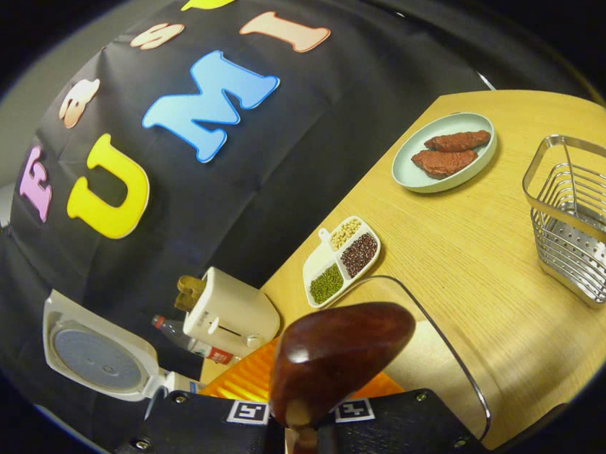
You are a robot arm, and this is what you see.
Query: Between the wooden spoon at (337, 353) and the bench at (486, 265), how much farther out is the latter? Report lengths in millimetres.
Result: 131
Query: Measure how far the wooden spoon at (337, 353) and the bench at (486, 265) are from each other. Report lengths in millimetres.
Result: 220
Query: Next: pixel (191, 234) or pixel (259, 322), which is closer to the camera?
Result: pixel (259, 322)
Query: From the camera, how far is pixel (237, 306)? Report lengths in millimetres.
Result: 344
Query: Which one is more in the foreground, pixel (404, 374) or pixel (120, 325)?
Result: pixel (404, 374)
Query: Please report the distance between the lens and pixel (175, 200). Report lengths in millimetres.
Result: 585
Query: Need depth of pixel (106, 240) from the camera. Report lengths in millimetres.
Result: 559
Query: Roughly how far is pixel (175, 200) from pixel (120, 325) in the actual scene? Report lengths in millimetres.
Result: 650
